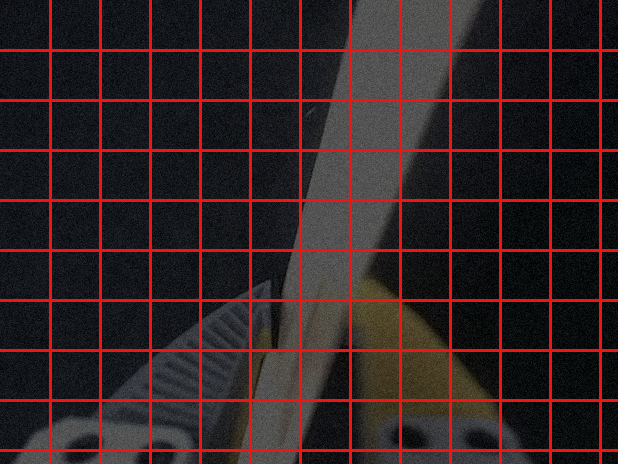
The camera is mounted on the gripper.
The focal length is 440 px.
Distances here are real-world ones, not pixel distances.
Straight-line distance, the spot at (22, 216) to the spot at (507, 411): 13.7cm.
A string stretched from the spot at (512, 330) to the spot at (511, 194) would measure 3.5cm.
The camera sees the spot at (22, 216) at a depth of 11.4cm.
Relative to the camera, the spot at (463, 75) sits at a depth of 9.8cm.
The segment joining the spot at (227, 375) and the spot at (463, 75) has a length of 8.3cm.
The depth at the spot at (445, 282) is 11.0cm.
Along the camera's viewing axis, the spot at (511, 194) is 10.4cm out.
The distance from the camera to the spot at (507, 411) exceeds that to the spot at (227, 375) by 2.4cm.
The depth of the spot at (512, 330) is 11.2cm.
